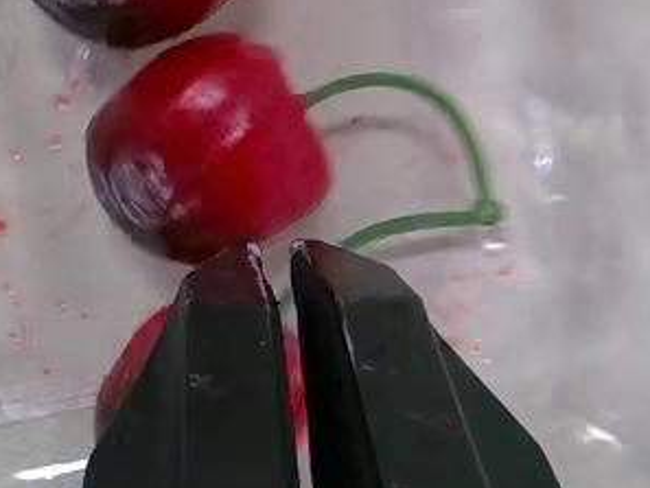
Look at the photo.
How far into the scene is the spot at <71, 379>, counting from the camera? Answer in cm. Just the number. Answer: 12.7
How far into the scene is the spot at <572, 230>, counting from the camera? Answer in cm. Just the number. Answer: 13.3
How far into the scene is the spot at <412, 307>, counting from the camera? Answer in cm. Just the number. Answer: 8.2
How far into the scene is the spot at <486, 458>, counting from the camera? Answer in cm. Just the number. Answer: 6.8
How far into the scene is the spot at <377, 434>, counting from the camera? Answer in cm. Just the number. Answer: 6.7
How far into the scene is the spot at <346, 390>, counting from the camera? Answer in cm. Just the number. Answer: 7.3
